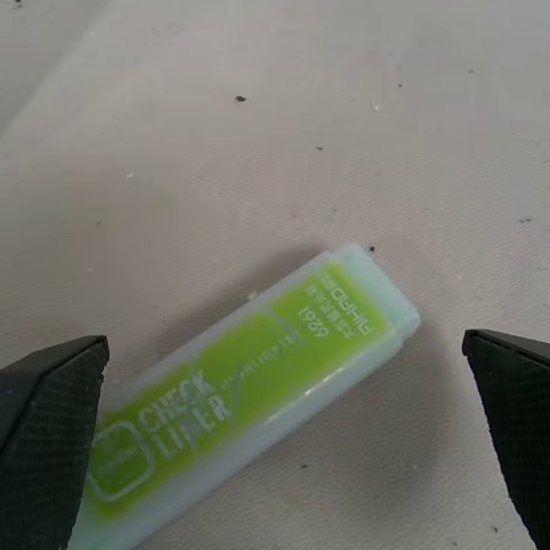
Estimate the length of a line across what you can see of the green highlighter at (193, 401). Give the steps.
True size ≈ 2.5 cm
Endpoints: (163, 360), (242, 468)
Apparent size = √((242 − 163)² + (468 − 360)²) = 134 px
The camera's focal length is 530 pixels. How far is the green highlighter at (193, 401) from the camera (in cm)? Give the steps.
Distance from the camera = focal length × true size / apparent size = 530 × 2.5 / 134 = 9.9 cm
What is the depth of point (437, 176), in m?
0.128
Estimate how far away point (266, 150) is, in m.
0.131
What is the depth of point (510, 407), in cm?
8.5
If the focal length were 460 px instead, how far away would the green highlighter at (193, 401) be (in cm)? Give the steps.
Distance from the camera = focal length × true size / apparent size = 460 × 2.5 / 134 = 8.6 cm
